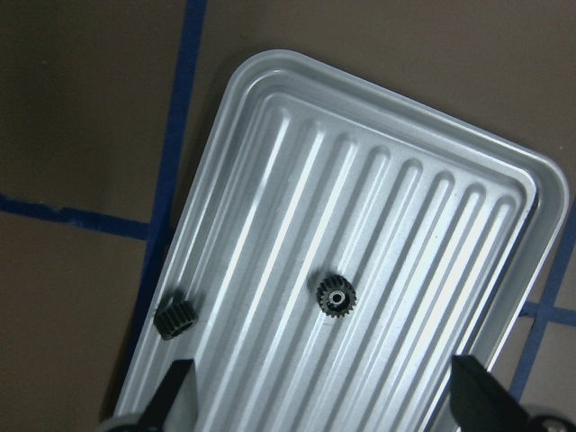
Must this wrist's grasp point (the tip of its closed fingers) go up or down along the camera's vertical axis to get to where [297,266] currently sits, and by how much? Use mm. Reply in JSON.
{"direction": "up", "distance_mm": 29}

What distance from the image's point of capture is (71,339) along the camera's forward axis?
24.1cm

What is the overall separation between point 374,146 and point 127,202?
0.138 m

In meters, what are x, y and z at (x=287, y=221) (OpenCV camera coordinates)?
(-0.001, 0.003, 0.234)

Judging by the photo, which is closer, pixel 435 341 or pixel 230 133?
pixel 230 133

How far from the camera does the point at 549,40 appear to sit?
22.5 cm

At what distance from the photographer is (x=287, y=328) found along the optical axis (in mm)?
245

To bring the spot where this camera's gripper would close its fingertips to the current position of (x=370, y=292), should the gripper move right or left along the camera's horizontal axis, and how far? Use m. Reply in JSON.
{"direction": "right", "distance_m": 0.035}

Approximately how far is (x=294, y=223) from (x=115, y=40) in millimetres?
132

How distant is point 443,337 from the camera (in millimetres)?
253

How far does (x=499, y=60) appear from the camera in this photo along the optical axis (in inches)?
8.86

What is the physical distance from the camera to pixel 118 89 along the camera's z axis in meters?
0.217

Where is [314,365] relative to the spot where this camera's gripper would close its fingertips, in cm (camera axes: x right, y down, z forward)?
(0.3, 3.2, 9.1)

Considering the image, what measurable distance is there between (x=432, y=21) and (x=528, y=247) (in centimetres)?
13.8

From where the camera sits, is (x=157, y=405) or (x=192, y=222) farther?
(x=192, y=222)

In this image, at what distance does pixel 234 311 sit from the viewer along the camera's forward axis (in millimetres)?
241

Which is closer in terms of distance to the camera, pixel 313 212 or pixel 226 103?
pixel 226 103

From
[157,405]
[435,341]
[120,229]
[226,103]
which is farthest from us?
[435,341]

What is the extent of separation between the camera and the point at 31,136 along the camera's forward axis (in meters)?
0.218

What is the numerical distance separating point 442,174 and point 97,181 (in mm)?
189

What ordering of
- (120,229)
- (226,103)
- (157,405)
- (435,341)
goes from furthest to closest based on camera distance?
(435,341) → (120,229) → (226,103) → (157,405)

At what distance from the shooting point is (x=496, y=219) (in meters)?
0.241

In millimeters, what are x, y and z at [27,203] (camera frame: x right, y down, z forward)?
(-141, -7, 225)

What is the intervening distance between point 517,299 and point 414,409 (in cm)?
9.2

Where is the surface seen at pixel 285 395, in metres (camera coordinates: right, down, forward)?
(-0.003, 0.109, 0.253)

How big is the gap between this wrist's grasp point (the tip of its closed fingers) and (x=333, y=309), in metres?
0.075

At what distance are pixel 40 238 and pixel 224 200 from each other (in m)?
0.103
